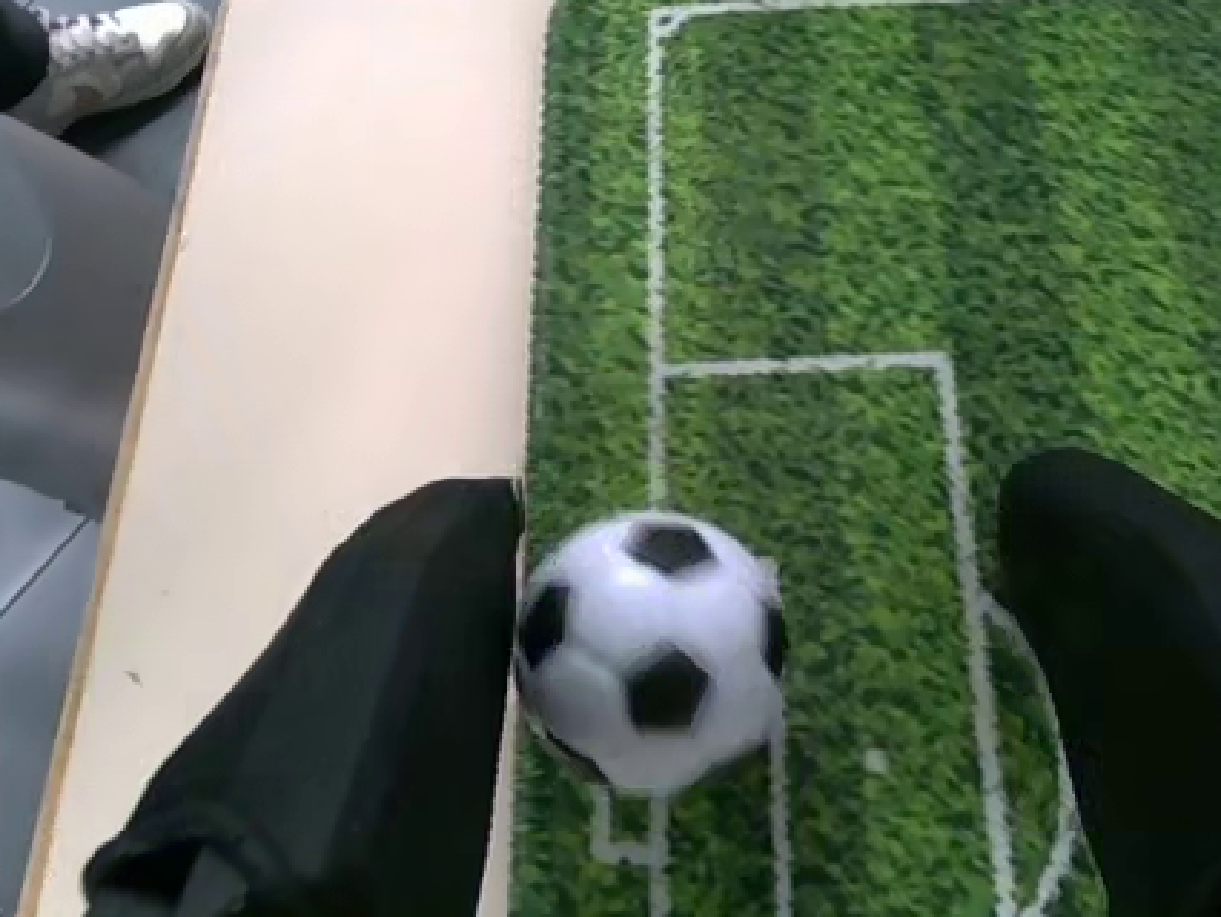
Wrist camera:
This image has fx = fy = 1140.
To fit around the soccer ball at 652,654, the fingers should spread 2.2 cm.
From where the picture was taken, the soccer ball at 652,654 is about 8.9 cm away.
